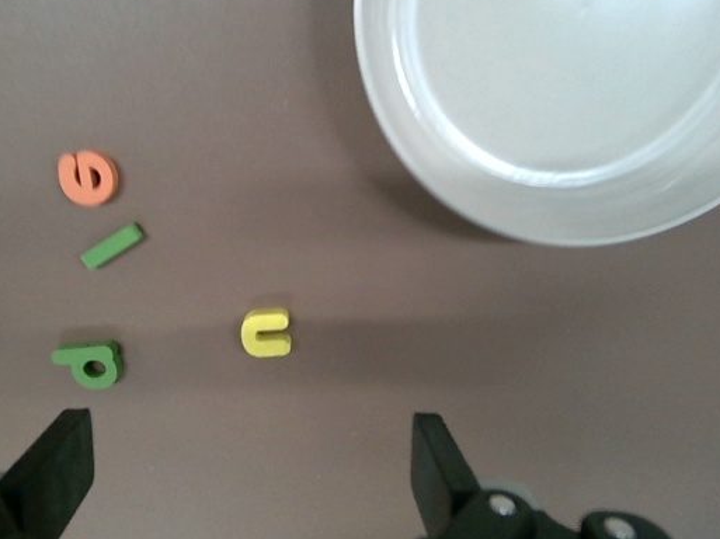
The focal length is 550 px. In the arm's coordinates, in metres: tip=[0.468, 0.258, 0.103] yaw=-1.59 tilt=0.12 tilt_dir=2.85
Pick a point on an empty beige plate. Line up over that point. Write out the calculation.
Empty beige plate: at (556, 58)
Where the gripper would land: (276, 295)
Error right in the image: about 0.125 m
Error up in the image: about 0.111 m
Image right, in the arm's axes = (cos(yaw), sin(yaw)) = (cos(-1.59), sin(-1.59)) = (-0.019, -1.000)
Image up, in the arm's axes = (-sin(yaw), cos(yaw)) = (1.000, -0.019)
Move = error right * image right + error up * image up = 0.125 * (-0.019, -1.000) + 0.111 * (1.000, -0.019) = (0.109, -0.127) m
New position = tip + move = (0.468, 0.258) + (0.109, -0.127) = (0.577, 0.131) m
Distance to move = sqrt(0.109^2 + (-0.127)^2) = 0.167 m
Lined up to begin with (within 0.02 m)? 0.167 >= 0.02, so no
